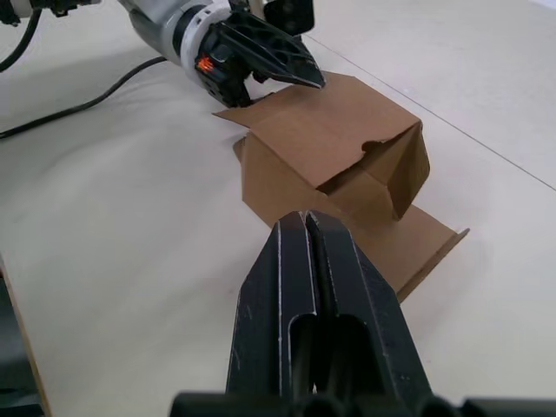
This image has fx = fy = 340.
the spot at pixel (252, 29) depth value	23 cm
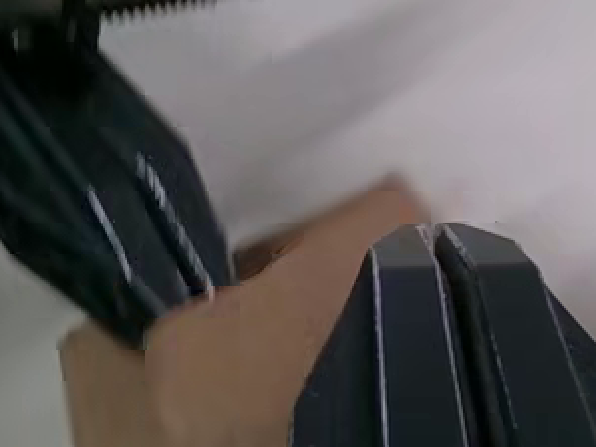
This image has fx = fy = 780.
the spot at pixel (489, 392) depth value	6 cm
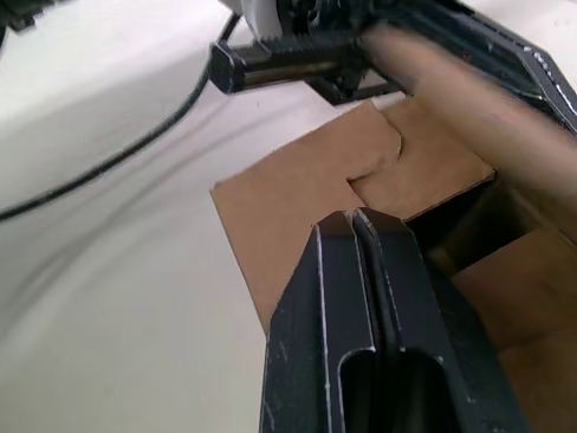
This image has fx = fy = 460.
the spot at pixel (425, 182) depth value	11 cm
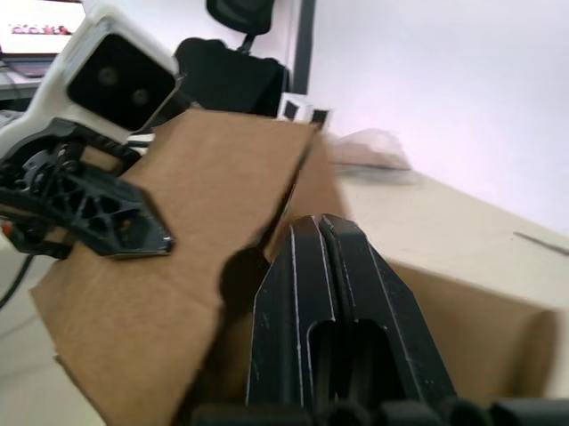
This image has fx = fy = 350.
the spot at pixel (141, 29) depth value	16 cm
